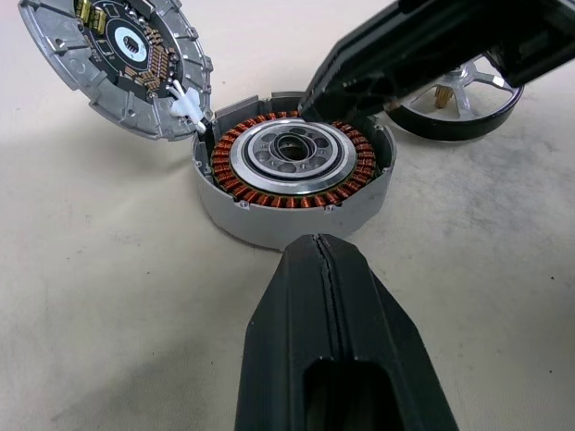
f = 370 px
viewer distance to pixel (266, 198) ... 15.2 cm.
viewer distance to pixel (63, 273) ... 15.3 cm.
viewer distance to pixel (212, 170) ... 16.9 cm.
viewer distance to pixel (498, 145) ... 21.4 cm.
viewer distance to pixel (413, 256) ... 15.8 cm.
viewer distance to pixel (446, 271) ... 15.3 cm.
